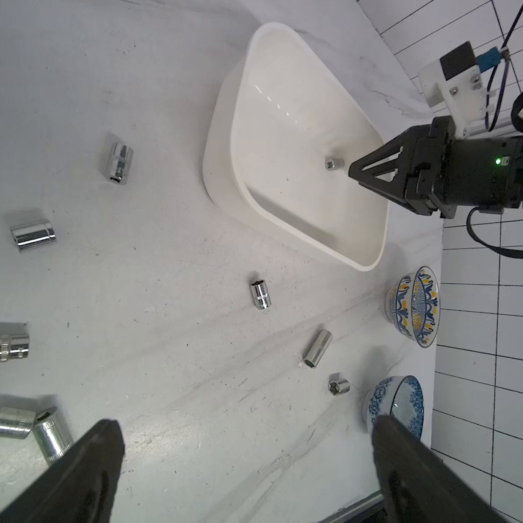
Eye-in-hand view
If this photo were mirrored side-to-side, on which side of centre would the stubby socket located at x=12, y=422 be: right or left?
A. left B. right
B. right
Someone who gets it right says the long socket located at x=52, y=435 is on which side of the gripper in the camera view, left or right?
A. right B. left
B. left
